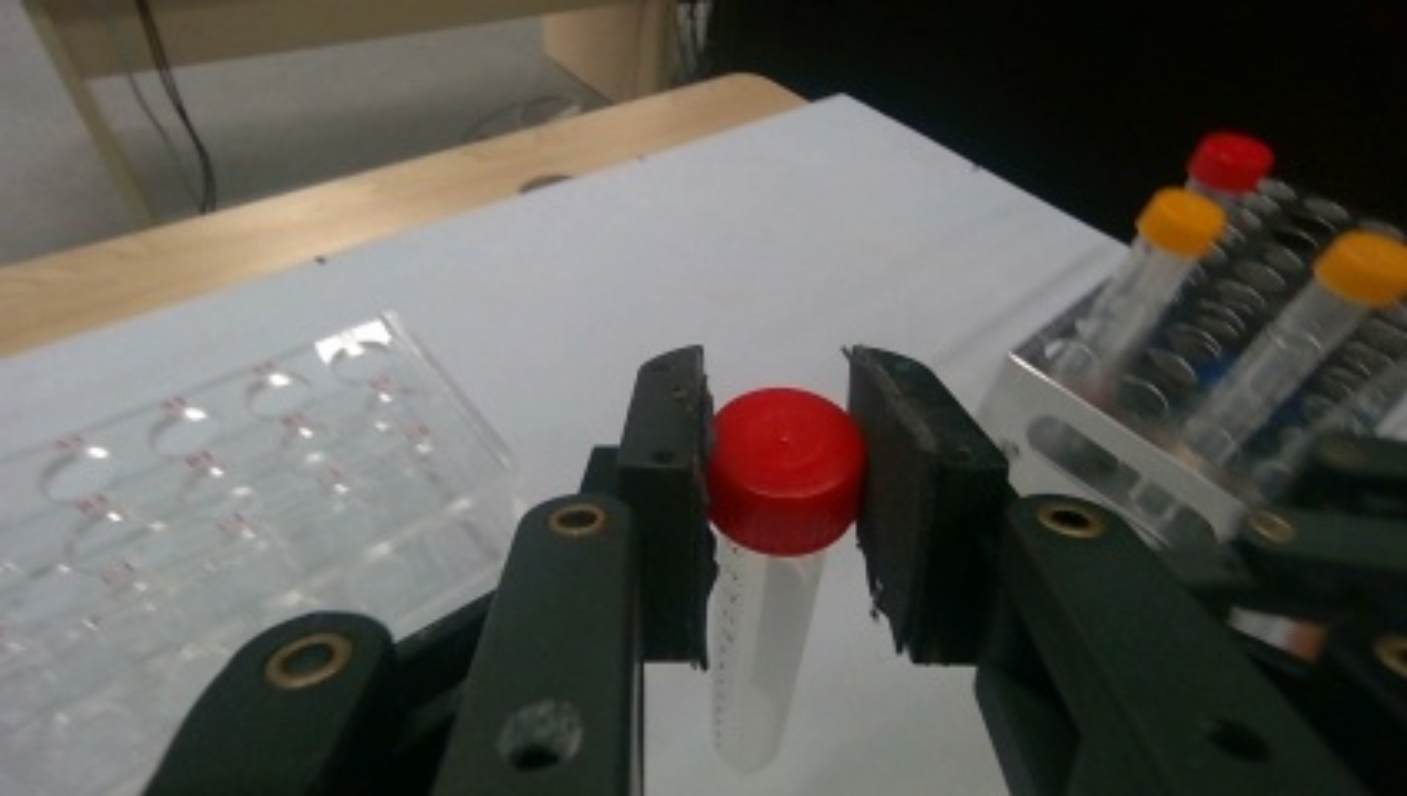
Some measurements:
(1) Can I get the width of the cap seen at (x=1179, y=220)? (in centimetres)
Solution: ~2.1 cm
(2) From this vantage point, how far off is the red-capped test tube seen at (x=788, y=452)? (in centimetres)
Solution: ~9.1 cm
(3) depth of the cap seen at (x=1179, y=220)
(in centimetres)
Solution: ~21.5 cm
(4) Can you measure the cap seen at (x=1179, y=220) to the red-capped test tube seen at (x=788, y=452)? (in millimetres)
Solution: ~192 mm
